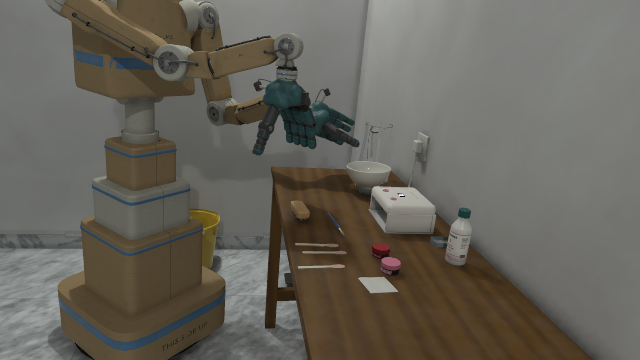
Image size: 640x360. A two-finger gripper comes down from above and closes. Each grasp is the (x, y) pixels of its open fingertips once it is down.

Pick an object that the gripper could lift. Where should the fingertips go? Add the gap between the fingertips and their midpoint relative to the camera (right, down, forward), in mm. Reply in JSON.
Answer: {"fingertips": [[375, 266], [404, 272]], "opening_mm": 64, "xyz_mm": [157, 201, 998]}

